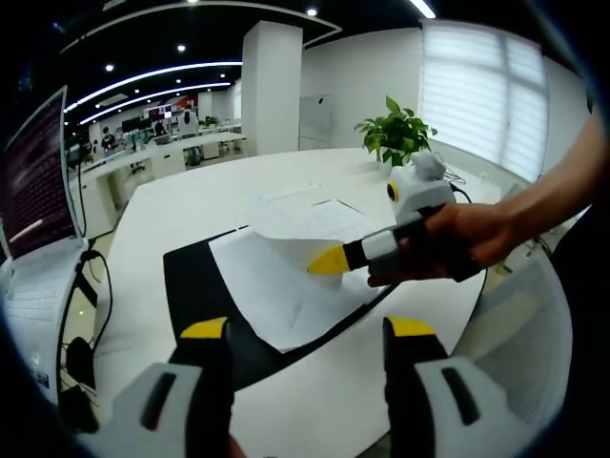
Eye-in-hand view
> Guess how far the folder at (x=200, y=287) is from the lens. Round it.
The camera is 12 inches from the folder at (x=200, y=287).
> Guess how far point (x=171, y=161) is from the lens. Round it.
The camera is 69 inches from point (x=171, y=161).
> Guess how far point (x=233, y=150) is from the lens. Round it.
The camera is 187 inches from point (x=233, y=150).
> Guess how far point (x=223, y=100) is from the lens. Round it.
The camera is 241 inches from point (x=223, y=100).
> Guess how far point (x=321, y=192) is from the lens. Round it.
The camera is 26 inches from point (x=321, y=192).
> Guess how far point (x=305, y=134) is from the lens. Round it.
The camera is 141 inches from point (x=305, y=134).
